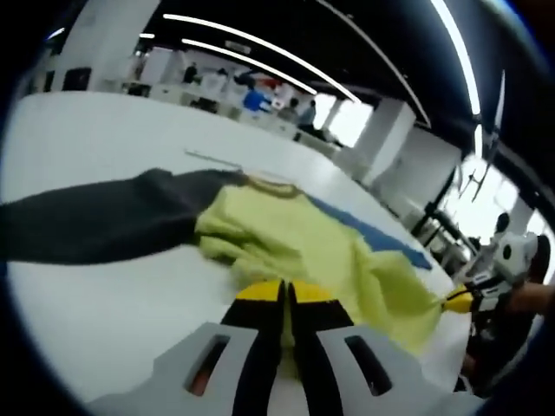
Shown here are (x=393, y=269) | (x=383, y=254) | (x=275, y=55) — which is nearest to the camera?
(x=393, y=269)

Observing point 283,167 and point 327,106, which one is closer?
point 283,167

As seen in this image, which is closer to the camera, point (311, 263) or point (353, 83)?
point (311, 263)

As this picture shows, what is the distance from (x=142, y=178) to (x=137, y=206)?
51mm

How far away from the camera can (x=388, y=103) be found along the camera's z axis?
343.8cm

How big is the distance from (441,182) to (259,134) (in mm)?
4293

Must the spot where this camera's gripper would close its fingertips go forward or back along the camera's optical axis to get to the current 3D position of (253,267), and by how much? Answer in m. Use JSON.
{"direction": "forward", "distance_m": 0.022}

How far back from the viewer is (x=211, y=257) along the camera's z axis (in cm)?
16.3

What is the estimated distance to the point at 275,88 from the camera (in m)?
5.407

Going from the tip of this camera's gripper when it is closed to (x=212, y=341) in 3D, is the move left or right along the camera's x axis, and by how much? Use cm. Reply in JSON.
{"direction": "left", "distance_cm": 2.4}

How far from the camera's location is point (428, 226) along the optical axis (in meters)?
1.526

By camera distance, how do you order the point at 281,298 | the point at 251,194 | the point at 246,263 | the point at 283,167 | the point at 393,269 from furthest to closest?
the point at 283,167 > the point at 251,194 > the point at 393,269 > the point at 246,263 > the point at 281,298

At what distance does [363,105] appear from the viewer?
4.416 metres

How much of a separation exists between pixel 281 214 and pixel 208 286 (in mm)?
159

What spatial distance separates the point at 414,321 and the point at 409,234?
1.692 ft

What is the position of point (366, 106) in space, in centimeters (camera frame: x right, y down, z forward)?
(231.0, -275.2, 433.2)

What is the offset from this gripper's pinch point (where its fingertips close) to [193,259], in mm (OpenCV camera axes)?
(-82, 2, 26)

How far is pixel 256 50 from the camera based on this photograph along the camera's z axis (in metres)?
4.308

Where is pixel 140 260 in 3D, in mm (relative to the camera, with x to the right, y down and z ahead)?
(-125, 49, 117)

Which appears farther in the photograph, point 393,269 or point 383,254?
point 383,254

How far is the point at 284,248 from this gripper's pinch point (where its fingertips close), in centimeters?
4.1

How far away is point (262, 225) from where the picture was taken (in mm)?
203

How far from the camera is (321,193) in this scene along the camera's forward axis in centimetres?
46.3

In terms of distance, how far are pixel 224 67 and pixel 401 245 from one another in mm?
6814

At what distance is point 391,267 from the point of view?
18.0 centimetres

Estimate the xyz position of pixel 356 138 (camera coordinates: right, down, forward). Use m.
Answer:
(1.843, -1.666, 4.262)

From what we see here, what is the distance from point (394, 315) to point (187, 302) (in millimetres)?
217
